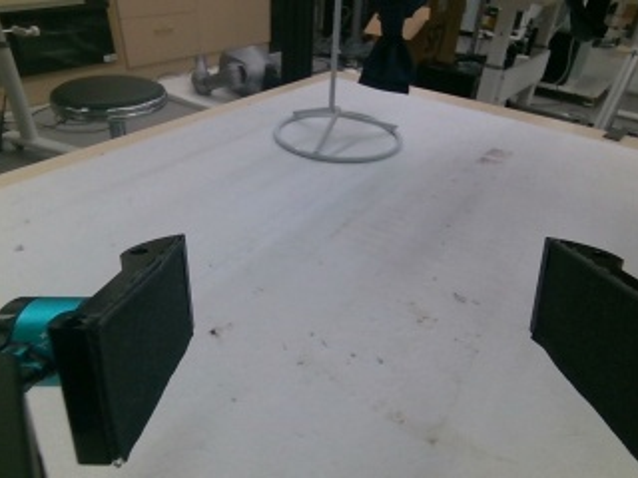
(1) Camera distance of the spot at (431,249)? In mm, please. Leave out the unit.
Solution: 306
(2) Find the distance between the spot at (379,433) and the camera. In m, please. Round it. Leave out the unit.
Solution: 0.19
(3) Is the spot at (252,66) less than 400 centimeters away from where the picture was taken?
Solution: Yes.
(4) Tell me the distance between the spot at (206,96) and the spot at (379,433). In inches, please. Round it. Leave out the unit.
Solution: 101
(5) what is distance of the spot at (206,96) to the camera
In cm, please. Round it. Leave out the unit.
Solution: 250
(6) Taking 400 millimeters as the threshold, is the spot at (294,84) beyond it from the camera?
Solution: Yes.
